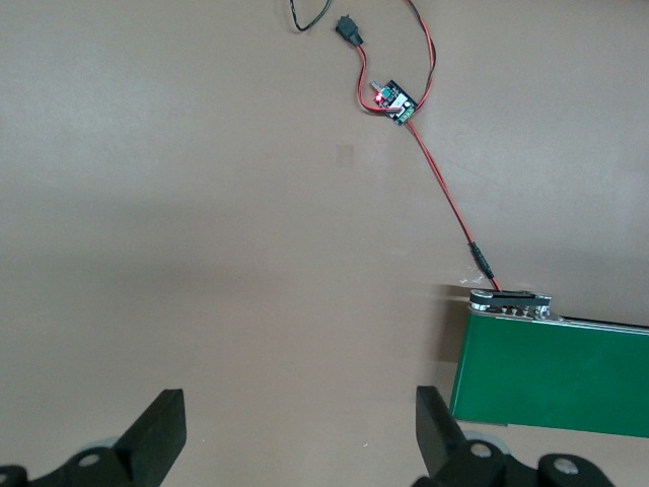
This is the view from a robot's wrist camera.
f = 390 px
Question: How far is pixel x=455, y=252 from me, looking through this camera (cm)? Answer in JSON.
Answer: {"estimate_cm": 55.7}

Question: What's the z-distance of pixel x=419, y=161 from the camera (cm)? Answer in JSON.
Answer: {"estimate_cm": 53.2}

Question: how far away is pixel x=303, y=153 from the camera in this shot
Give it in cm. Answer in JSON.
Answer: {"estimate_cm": 52.5}

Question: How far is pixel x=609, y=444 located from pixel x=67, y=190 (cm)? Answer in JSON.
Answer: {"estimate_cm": 90.0}

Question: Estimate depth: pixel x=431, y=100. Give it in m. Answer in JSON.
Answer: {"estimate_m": 0.518}

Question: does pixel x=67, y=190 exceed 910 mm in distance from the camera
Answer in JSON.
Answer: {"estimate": false}

